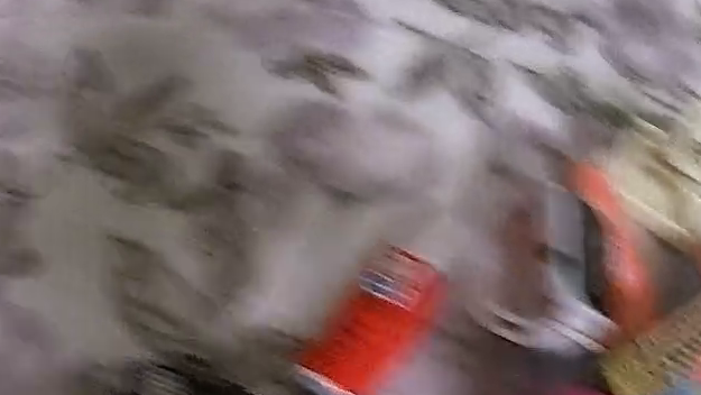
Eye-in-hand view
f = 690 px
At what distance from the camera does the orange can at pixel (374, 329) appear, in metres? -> 0.213 metres.
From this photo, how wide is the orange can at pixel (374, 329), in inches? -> 1.1 inches.
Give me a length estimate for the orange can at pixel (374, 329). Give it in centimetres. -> 5.4 centimetres.
